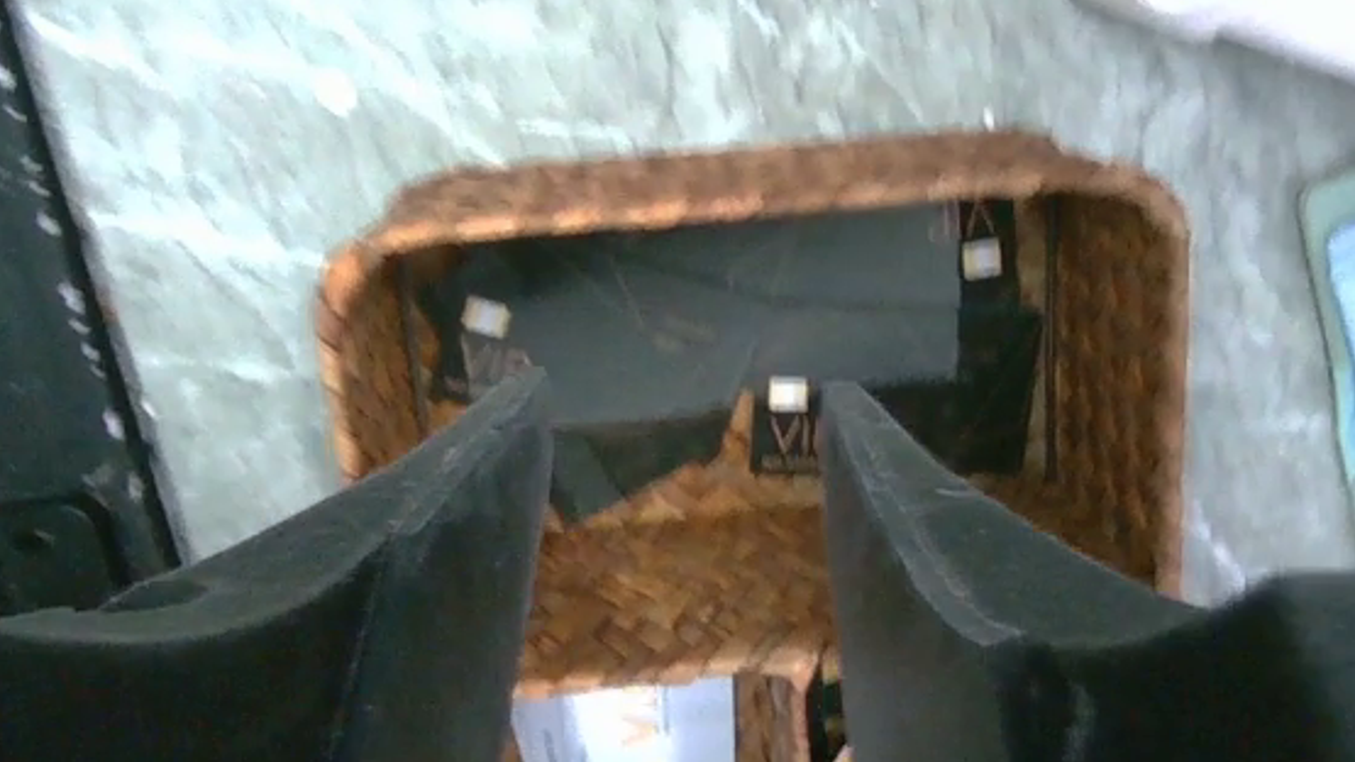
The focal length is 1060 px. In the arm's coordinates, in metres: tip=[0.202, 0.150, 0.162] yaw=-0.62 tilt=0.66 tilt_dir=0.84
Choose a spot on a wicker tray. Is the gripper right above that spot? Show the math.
Wicker tray: pixel (682, 594)
Where the gripper would land: (657, 227)
Offset right in the picture: about 0.004 m
Offset up in the picture: about -0.090 m
Picture right, in the arm's axes = (cos(yaw), sin(yaw)) = (cos(-0.62), sin(-0.62)) = (0.814, -0.581)
Picture up, in the arm's axes = (-sin(yaw), cos(yaw)) = (0.581, 0.814)
Move = offset right * picture right + offset up * picture up = 0.004 * (0.814, -0.581) + (-0.090) * (0.581, 0.814) = (-0.049, -0.076) m
Goal = tip + move = (0.202, 0.150) + (-0.049, -0.076) = (0.153, 0.074) m
Distance to move = sqrt((-0.049)^2 + (-0.076)^2) = 0.090 m
Lined up (within 0.02 m)? 0.090 >= 0.02, so no
